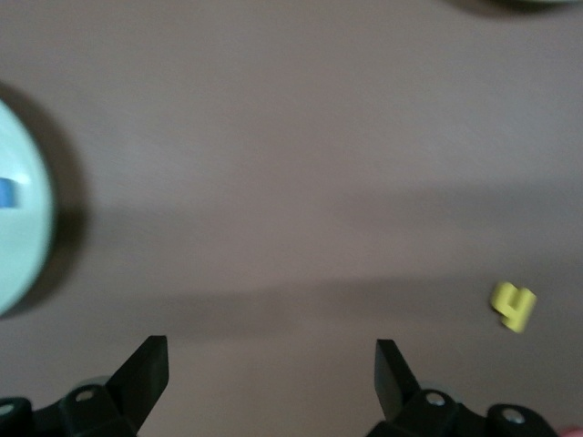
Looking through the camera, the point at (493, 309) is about 28 cm away.
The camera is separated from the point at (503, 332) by 28 cm.
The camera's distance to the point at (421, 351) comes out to 29 cm.
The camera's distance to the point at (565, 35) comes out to 26 cm.
